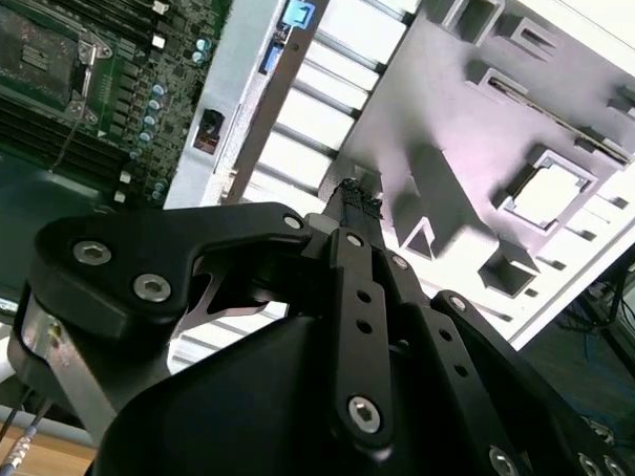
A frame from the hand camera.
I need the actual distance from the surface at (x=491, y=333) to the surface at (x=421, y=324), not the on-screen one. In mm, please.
27 millimetres

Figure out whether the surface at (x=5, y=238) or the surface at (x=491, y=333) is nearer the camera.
The surface at (x=491, y=333)

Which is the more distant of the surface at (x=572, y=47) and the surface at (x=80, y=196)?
The surface at (x=80, y=196)

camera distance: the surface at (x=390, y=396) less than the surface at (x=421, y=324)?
Yes

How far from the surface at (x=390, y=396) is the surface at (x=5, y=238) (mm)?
307 millimetres

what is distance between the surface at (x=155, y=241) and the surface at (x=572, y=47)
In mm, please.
343 millimetres

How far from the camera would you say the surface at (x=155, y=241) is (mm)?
84 millimetres

